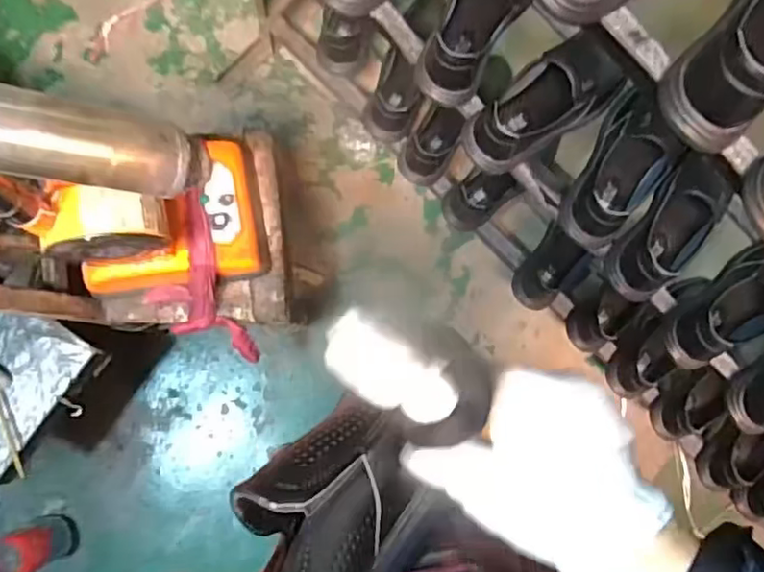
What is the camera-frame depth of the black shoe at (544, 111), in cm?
81.3
